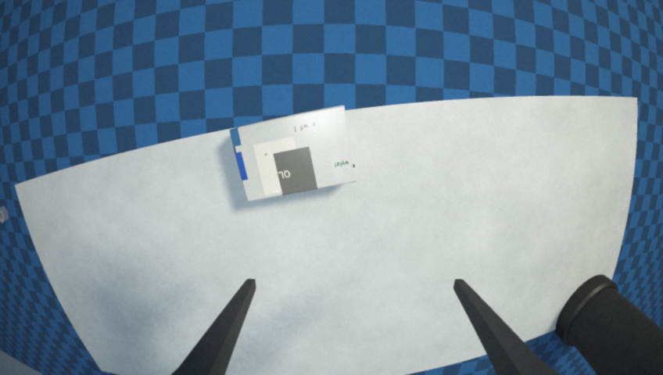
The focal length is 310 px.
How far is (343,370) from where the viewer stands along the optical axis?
0.828 feet

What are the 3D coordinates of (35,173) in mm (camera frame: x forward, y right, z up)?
(196, -284, 14)

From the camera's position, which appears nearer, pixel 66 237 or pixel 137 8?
pixel 137 8

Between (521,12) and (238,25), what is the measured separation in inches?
8.04

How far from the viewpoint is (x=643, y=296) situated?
263 mm

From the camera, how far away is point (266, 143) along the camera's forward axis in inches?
6.80

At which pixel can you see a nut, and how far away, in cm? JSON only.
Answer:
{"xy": [4, 214], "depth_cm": 20.0}

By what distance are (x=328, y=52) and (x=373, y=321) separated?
0.207 meters

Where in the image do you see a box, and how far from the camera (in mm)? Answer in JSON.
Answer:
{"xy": [294, 153], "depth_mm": 175}

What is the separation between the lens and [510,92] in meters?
0.189

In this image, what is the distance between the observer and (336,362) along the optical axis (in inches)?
9.80

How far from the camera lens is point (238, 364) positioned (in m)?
0.249

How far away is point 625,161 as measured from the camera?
0.663 feet

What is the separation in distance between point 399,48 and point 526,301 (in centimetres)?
25.2

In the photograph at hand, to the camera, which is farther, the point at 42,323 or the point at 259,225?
the point at 42,323

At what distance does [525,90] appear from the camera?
189 mm

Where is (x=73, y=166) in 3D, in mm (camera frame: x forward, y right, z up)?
(196, -220, 18)

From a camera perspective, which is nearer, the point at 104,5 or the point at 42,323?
the point at 104,5

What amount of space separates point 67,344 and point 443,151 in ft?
1.595
